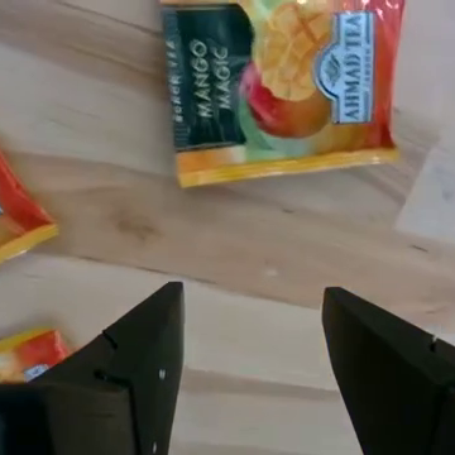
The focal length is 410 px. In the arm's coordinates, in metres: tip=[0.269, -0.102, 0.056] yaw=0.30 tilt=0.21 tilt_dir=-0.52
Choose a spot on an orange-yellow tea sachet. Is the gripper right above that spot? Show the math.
Orange-yellow tea sachet: at (282, 63)
Going straight down, the gripper lands at: (229, 217)
Offset right in the image ≈ 0.016 m
Offset up in the image ≈ 0.055 m
Image right, in the arm's axes = (cos(yaw), sin(yaw)) = (cos(0.30), sin(0.30)) = (0.955, 0.296)
Image up, in the arm's axes = (-sin(yaw), cos(yaw)) = (-0.296, 0.955)
Move = offset right × image right + offset up × image up = 0.016 × (0.955, 0.296) + 0.055 × (-0.296, 0.955) = (-0.001, 0.057) m
Goal = tip + move = (0.269, -0.102) + (-0.001, 0.057) = (0.268, -0.045) m
Distance to move = √((-0.001)² + 0.057²) = 0.057 m
Lined up (within 0.02 m)? 0.057 ≥ 0.02, so no
